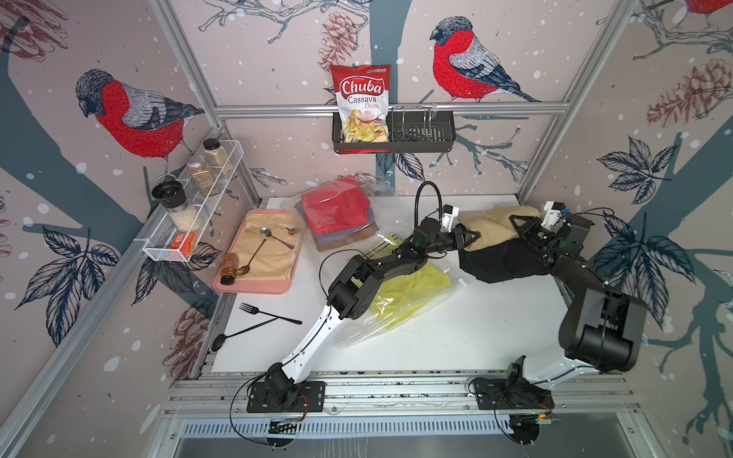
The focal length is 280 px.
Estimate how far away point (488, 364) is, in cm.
80.0
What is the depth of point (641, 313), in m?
0.456
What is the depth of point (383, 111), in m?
0.862
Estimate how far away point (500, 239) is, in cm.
88.7
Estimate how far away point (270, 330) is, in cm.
87.5
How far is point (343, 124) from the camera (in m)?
0.908
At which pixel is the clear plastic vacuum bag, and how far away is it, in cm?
(334, 212), 105.9 cm
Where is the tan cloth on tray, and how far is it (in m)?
(268, 243), 1.078 m
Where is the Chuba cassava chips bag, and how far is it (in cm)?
(363, 102), 83.8 cm
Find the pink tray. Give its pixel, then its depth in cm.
(263, 257), 103.3 cm
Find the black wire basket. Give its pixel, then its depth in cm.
(412, 129), 109.4 cm
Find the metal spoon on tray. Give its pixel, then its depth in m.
(268, 233), 1.095 m
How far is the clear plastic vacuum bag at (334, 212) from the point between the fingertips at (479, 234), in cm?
52.4
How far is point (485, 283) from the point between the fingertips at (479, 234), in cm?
18.1
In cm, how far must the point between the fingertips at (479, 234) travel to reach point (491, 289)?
20.5
